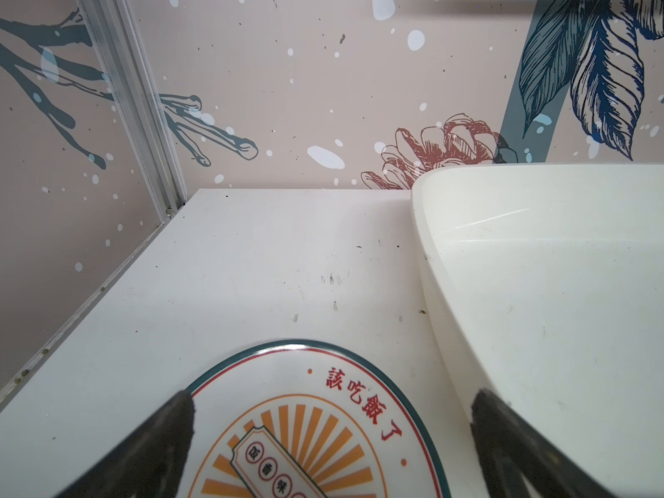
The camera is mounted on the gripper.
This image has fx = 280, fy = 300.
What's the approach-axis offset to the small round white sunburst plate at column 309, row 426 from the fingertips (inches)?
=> 2.2 inches forward.
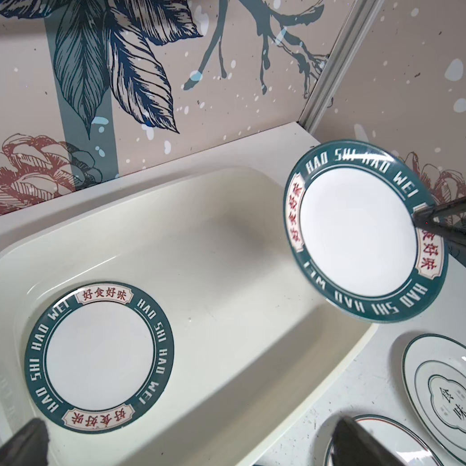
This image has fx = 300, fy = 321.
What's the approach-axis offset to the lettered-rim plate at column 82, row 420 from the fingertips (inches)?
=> 6.8 inches forward.
